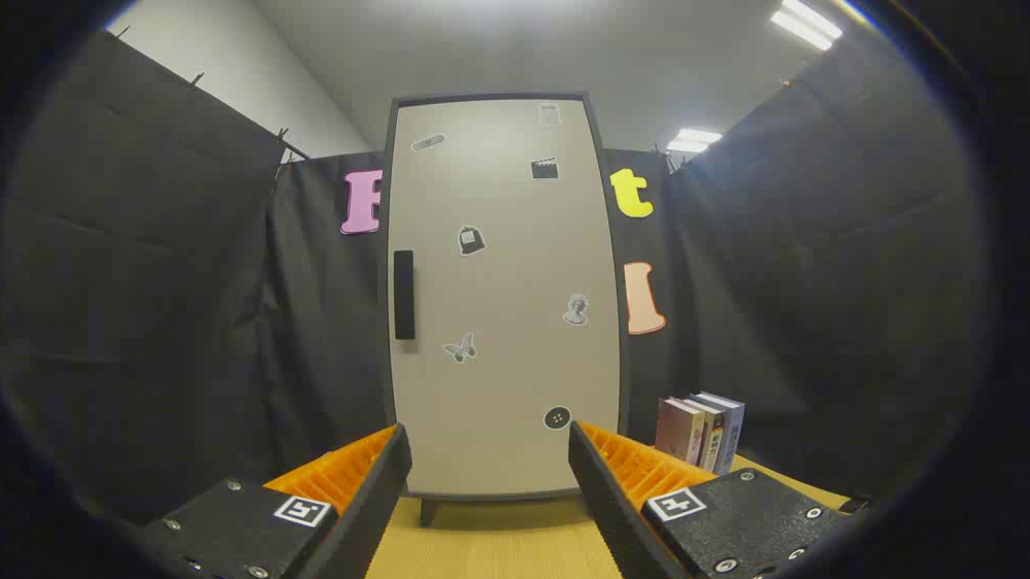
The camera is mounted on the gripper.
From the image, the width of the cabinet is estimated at 13.2 inches.
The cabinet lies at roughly 18.9 inches from the camera.
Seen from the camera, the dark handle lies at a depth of 18.6 inches.
